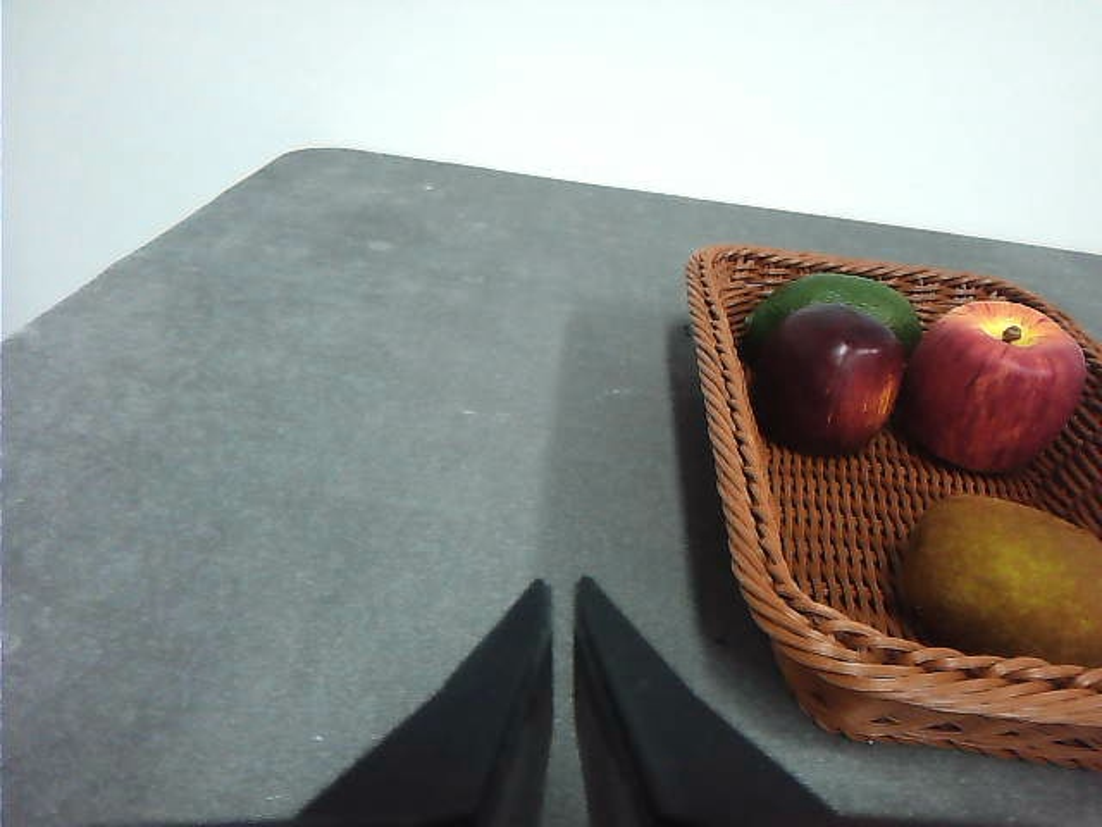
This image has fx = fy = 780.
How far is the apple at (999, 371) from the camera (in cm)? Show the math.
Actual span ≈ 7.8 cm
Endpoints: (942, 457), (1039, 312)
Span in pixels = √((1039 − 942)² + (457 − 312)²) = 174 px
Distance from the camera = focal length × actual span ÷ span in pixels = 780 × 7.8 ÷ 174 = 35.0 cm
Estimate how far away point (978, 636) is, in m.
0.250
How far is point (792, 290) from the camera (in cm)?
40.0
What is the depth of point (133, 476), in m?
0.304
